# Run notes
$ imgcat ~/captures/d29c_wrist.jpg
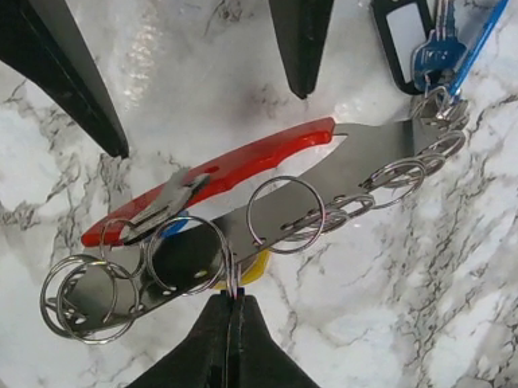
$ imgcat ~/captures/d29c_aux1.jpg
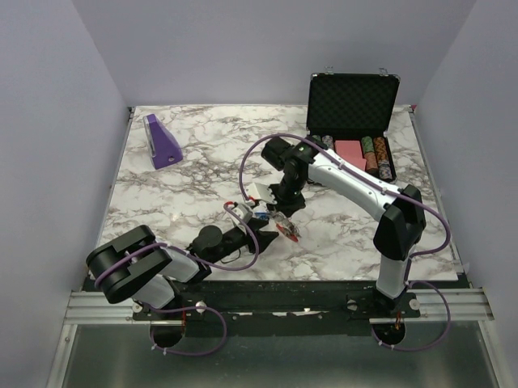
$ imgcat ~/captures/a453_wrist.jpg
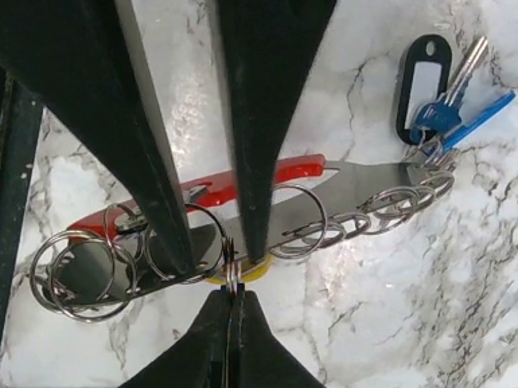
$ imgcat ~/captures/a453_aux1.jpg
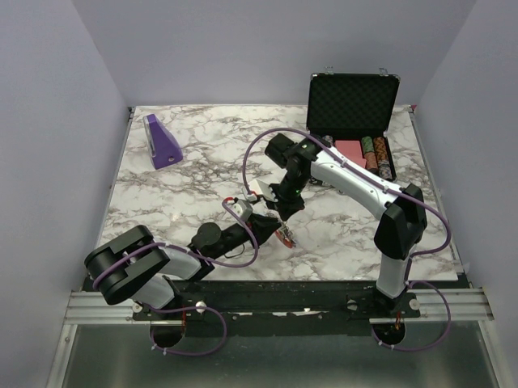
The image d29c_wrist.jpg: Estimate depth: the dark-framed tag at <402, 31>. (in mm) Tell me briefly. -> It's roughly 229 mm from the lens.
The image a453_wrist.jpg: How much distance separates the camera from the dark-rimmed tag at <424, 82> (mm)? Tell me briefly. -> I'd estimate 246 mm.
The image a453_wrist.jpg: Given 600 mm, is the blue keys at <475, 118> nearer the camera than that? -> Yes.
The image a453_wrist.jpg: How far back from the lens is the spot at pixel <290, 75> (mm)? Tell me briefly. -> Maybe 91 mm.
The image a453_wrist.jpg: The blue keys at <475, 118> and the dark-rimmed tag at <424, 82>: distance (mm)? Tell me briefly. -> roughly 29 mm
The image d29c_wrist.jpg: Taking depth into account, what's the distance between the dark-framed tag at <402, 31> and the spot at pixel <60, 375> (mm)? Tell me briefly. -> They're about 289 mm apart.
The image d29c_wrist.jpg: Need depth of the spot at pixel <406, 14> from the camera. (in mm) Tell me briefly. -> About 226 mm from the camera.
